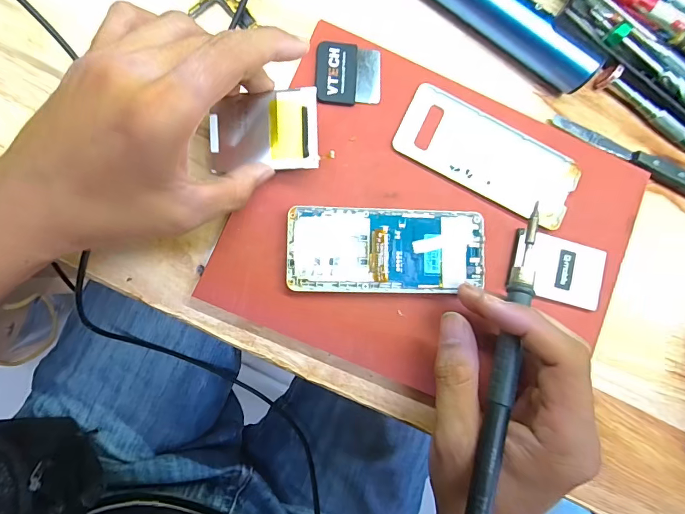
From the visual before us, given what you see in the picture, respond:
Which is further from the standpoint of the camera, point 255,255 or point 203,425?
point 203,425

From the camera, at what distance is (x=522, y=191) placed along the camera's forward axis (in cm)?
26.5

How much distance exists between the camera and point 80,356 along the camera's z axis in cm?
32.2

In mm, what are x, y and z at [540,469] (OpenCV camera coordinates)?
(88, 95, 185)

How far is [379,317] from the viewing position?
243mm

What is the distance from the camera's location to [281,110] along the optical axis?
8.83 inches

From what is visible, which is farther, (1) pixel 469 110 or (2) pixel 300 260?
(1) pixel 469 110

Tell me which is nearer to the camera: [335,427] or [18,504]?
[18,504]

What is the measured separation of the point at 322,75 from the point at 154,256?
0.498ft

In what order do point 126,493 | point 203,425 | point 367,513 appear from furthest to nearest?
point 203,425 → point 367,513 → point 126,493

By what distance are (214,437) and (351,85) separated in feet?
1.168

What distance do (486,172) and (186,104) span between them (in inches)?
7.55

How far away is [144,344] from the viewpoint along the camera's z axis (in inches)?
12.72

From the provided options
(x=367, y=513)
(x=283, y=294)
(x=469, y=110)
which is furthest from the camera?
(x=367, y=513)

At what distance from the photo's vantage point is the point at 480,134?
10.36 inches

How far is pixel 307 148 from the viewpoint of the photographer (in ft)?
0.735

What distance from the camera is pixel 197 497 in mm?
341

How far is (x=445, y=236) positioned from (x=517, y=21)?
147mm

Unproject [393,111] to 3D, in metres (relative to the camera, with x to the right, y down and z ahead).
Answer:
(0.032, -0.093, 0.254)

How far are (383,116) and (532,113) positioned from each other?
0.110 meters

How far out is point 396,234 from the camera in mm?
244

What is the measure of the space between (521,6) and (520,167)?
3.91 inches

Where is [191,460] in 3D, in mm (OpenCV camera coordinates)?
(-137, 183, 346)
